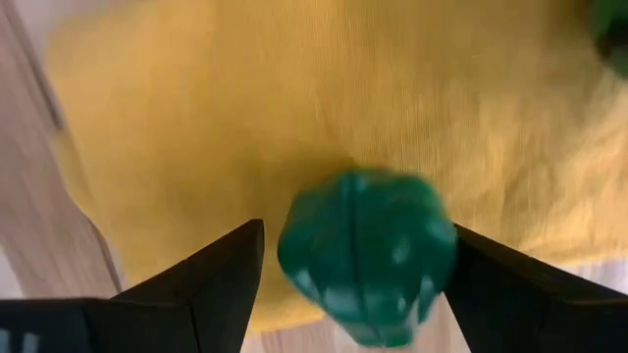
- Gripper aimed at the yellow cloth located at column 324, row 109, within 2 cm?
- No
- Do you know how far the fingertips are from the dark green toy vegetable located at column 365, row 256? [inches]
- Approximately 1.3 in.
